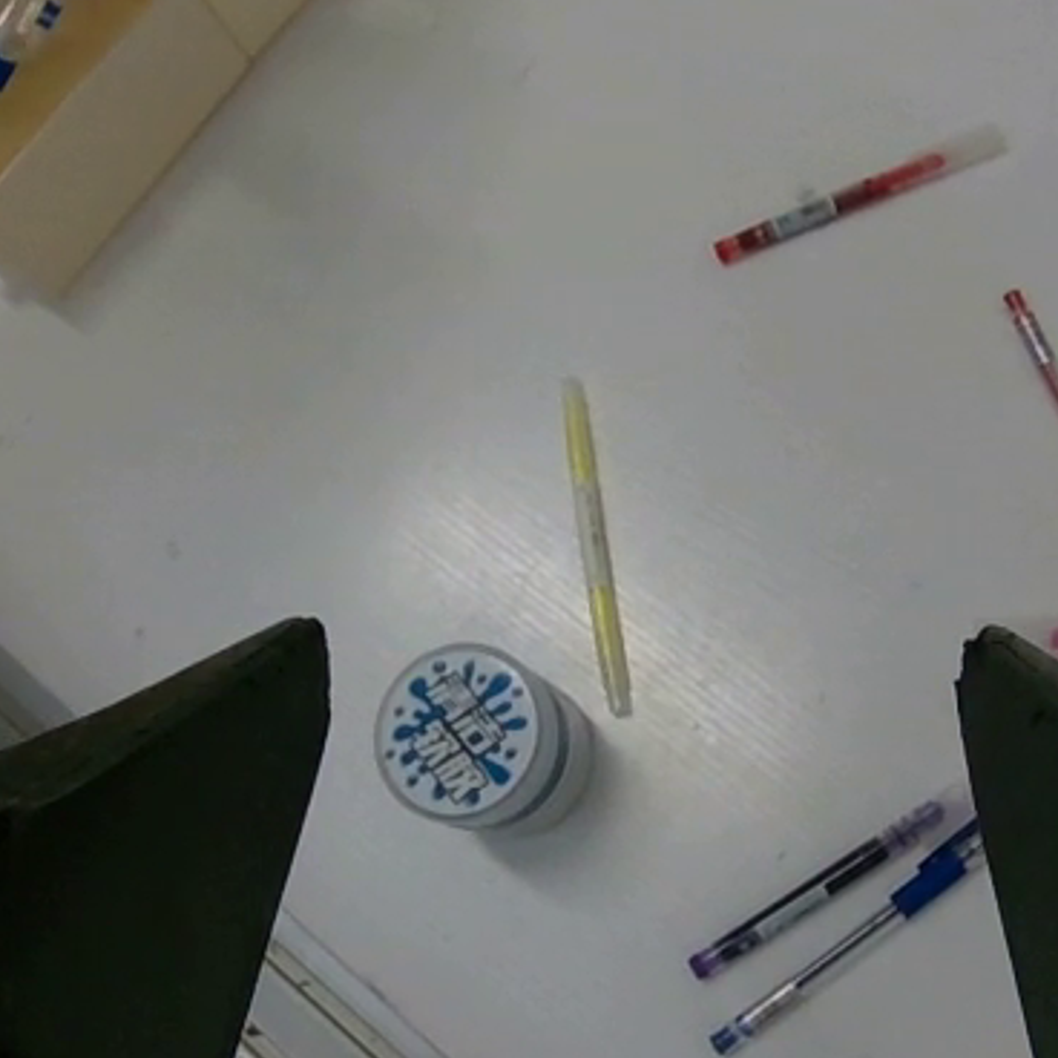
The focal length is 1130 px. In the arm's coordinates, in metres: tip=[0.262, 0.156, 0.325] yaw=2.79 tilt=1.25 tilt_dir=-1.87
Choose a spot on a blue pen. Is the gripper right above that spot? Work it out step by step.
Blue pen: at (955, 858)
Spot straight below the gripper: (812, 847)
Offset right in the image ≈ 0.053 m
Offset up in the image ≈ -0.005 m
Image right, in the arm's axes = (cos(yaw), sin(yaw)) = (cos(2.79), sin(2.79)) = (-0.939, 0.344)
Image up, in the arm's axes = (-sin(yaw), cos(yaw)) = (-0.344, -0.939)
Move = offset right · image right + offset up · image up = 0.053 · (-0.939, 0.344) + (-0.005) · (-0.344, -0.939) = (-0.048, 0.023) m
New position = tip + move = (0.262, 0.156) + (-0.048, 0.023) = (0.214, 0.179) m
Length of the move = √((-0.048)² + 0.023²) = 0.053 m
Lined up (within 0.02 m)? 0.053 ≥ 0.02, so no
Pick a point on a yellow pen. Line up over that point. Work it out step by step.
Yellow pen: at (590, 524)
Spot straight below the gripper: (812, 847)
Offset right in the image ≈ -0.089 m
Offset up in the image ≈ 0.133 m
Image right, in the arm's axes = (cos(yaw), sin(yaw)) = (cos(2.79), sin(2.79)) = (-0.939, 0.344)
Image up, in the arm's axes = (-sin(yaw), cos(yaw)) = (-0.344, -0.939)
Move = offset right · image right + offset up · image up = -0.089 · (-0.939, 0.344) + 0.133 · (-0.344, -0.939) = (0.038, -0.156) m
New position = tip + move = (0.262, 0.156) + (0.038, -0.156) = (0.300, 0.000) m
Length of the move = √(0.038² + (-0.156)²) = 0.161 m
Already lined up (within 0.02 m)? 0.161 ≥ 0.02, so no
